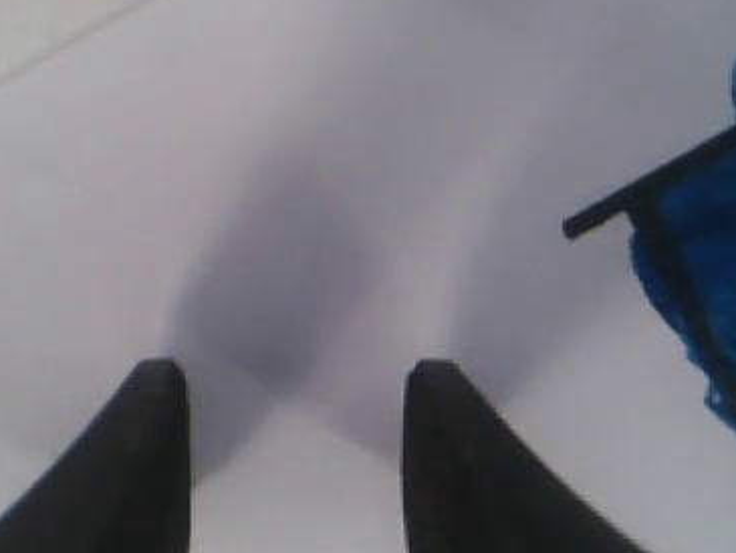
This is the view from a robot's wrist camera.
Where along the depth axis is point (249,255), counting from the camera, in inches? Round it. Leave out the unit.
5
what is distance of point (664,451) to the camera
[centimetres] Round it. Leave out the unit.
13
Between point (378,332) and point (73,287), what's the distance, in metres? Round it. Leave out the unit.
0.04
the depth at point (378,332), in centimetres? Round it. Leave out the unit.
12
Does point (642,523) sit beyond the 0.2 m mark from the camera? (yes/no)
No
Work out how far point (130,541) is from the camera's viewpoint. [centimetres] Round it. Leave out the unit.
9
